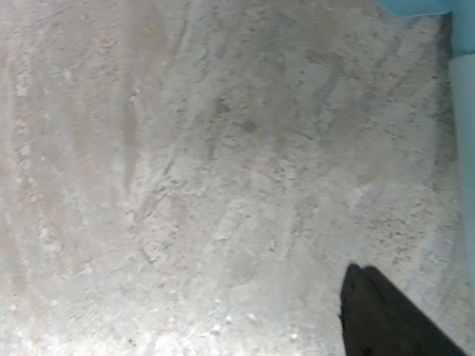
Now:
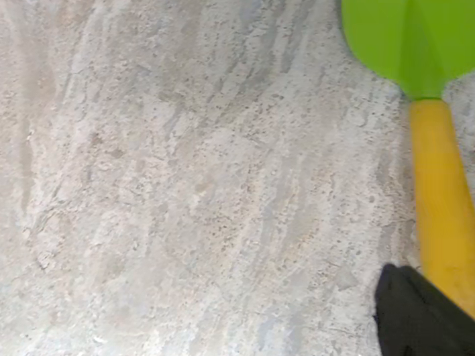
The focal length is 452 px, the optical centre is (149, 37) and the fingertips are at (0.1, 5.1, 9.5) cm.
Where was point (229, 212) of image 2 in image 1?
[404, 215]
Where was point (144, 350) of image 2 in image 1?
out of view
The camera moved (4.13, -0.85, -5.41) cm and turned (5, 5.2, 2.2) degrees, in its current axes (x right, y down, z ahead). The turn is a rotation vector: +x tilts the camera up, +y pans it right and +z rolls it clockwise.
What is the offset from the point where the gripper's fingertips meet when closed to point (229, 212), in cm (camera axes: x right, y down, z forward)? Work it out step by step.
Match in image 1: (404, 215)
Lens distortion: small
With the camera's turn undone = (404, 215) rotated by (-5, -5.2, -2.2) degrees = (368, 243)
Shift in x = 368 - 229 = 139 px
Pixels from centre = 368 - 149 = 219 px
Depth = (focal length · move right - pixels from centre · move ahead) / shift = (452 · 4.13 - 219 · (-5.41)) / 139 = (1866.76 - (-1184.79)) / 139 = 3051.55 / 139 = 22.0 cm
Right of the camera ≈ 3.8 cm
Down from the camera ≈ 7.9 cm
From the fingertips = (right, down, depth) - fingertips = (3.8, 7.9, 22.0) - (0.1, 5.1, 9.5) = (3.7, 2.8, 12.5) cm
Between the fingers? no
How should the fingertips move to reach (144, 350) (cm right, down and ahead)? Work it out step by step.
Match in image 1: out of view, so can't triangulate
Estimated depth ≈ 21.6 cm
Right of the camera ≈ -0.3 cm
Down from the camera ≈ 14.0 cm
From the fingertips = (right, down, depth) - fingertips = (-0.3, 14.0, 21.6) - (0.1, 5.1, 9.5) = (-0.4, 8.9, 12.1) cm
Between the fingers? no
